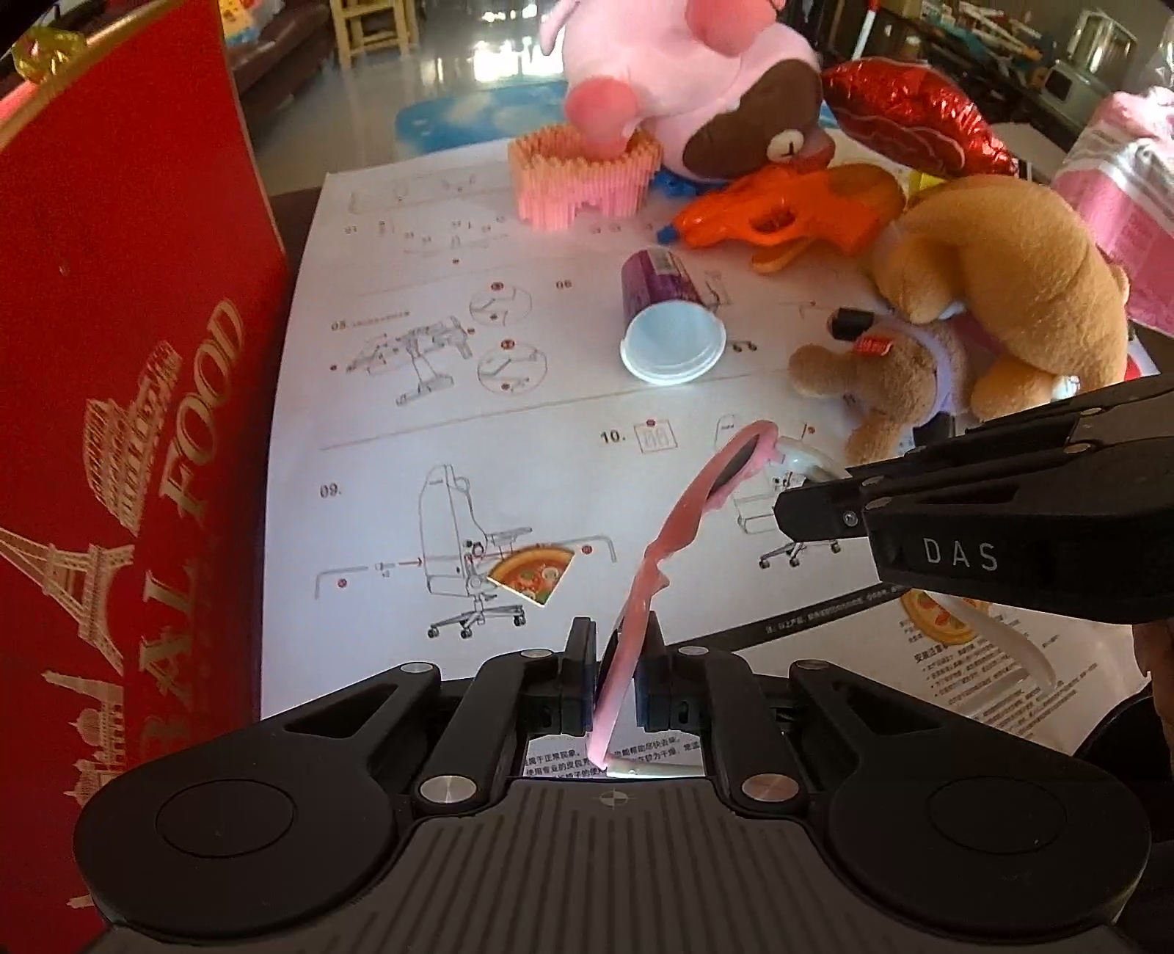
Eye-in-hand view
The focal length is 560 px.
If the arm must grab whichever item is horizontally nearer the left edge of the image, which does it take, the orange toy gun at 777,209 or the tan plush at 1012,279?
Answer: the orange toy gun
Exchanging the pizza-slice card at 531,577 with the tan plush at 1012,279, does the tan plush at 1012,279 travel toward the image's left or right side?
Answer: left
